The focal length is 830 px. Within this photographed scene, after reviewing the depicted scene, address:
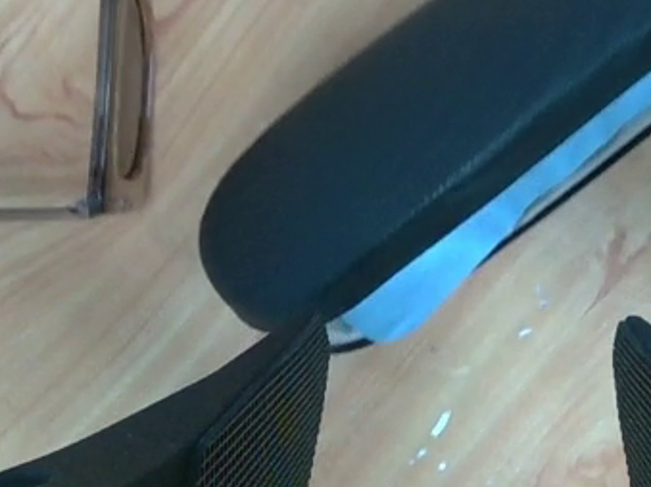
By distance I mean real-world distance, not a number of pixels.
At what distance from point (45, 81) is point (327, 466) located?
0.466ft

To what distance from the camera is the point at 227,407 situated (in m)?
0.10

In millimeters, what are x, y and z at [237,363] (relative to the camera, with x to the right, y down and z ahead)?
(-12, 16, 118)

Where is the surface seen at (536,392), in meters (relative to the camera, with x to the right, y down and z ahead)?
(0.066, 0.046, 0.253)

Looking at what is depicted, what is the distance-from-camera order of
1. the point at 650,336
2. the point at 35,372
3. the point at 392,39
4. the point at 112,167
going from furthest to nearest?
1. the point at 35,372
2. the point at 112,167
3. the point at 392,39
4. the point at 650,336

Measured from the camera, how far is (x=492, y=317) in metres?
0.25

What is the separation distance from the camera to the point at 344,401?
0.845ft

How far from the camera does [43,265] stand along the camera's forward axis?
0.26 meters

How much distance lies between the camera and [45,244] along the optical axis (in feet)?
0.86

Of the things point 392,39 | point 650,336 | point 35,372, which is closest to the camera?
point 650,336

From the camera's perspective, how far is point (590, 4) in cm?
15.7

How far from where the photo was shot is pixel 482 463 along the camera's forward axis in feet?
0.84

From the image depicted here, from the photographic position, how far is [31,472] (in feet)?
0.27

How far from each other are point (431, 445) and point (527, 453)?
0.099 ft

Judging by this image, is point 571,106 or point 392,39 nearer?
point 571,106

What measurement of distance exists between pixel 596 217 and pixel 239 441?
17.9 cm

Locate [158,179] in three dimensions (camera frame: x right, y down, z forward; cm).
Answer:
(-4.8, -1.9, 25.7)

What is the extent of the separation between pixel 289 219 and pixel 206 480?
92mm

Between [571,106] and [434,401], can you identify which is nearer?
[571,106]

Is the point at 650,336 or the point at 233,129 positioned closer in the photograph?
the point at 650,336

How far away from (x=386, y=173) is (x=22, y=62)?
0.464 feet

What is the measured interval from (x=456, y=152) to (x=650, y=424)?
0.07 metres

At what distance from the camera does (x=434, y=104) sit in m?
0.17
